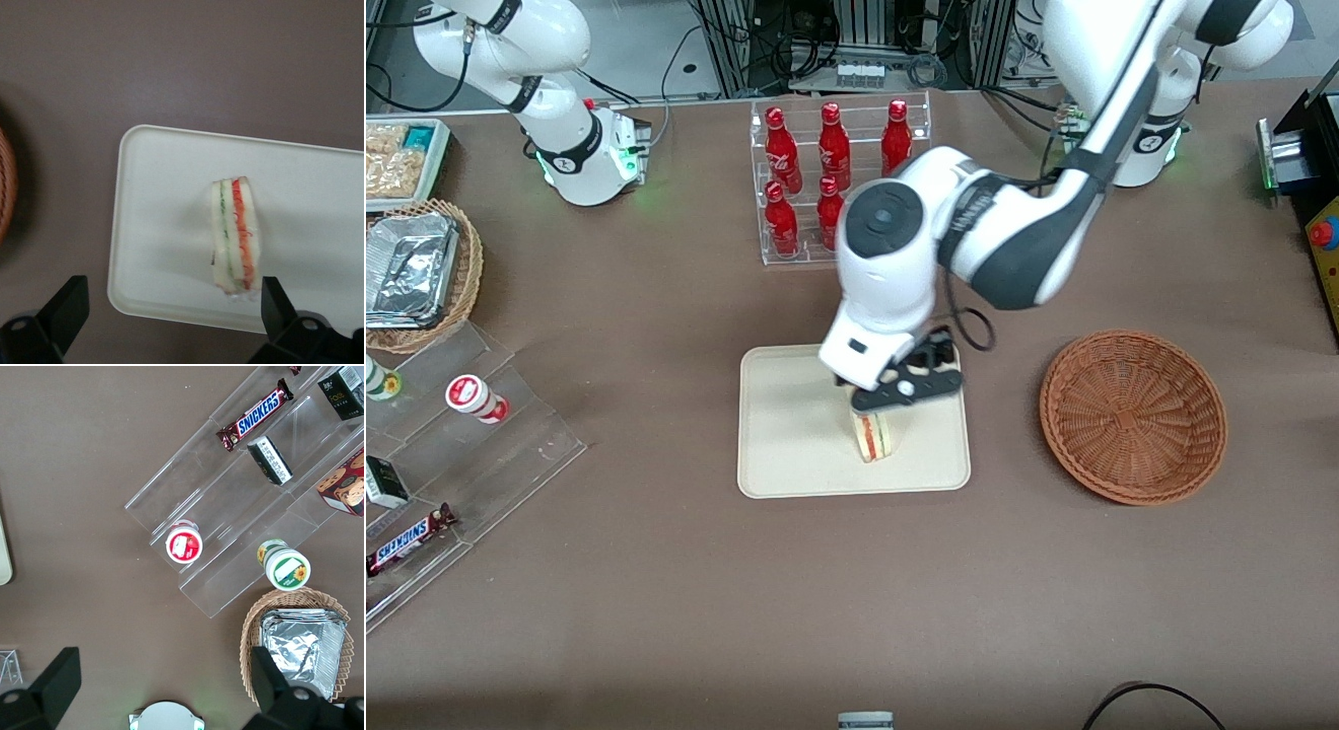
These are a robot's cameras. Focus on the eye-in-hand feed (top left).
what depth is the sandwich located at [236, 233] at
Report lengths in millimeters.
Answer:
Roughly 334 mm.
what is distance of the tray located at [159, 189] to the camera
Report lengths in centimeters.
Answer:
It's 40.1 cm away.
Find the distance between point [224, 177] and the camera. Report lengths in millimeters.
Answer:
Approximately 390 mm.
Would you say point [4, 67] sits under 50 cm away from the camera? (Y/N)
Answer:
Y
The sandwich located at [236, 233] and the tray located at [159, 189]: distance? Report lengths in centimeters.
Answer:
approx 12.5 cm
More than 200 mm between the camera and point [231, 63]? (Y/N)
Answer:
Y
